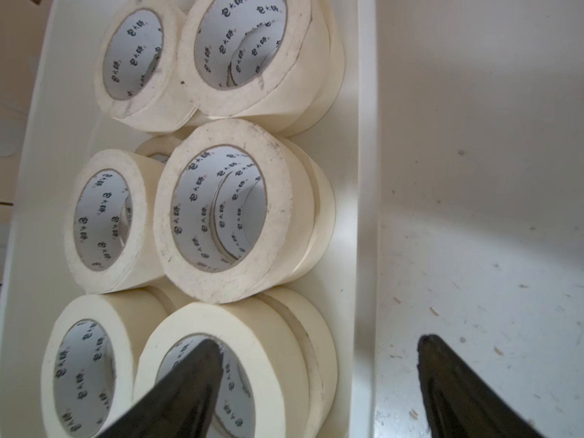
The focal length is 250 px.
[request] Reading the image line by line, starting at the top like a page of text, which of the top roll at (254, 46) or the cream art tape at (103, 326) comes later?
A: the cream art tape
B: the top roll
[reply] A
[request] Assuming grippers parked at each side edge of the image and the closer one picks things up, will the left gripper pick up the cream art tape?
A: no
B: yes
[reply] B
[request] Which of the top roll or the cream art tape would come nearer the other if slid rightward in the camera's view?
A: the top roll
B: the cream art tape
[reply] B
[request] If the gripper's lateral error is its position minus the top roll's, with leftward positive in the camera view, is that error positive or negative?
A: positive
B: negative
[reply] B
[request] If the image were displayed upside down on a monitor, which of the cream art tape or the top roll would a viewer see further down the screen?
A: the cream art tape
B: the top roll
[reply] B
